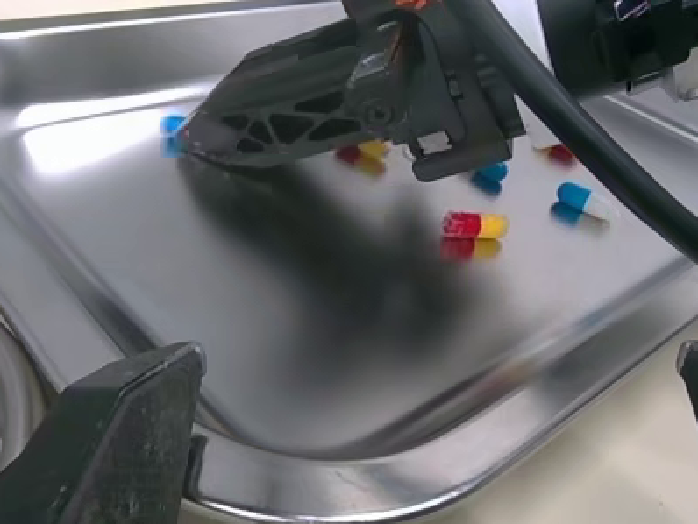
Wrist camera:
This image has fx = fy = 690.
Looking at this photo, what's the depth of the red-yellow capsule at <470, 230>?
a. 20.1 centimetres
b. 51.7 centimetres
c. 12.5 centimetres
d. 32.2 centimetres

a

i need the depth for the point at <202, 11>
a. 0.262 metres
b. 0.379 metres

a

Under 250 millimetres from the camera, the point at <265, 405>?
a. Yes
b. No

a

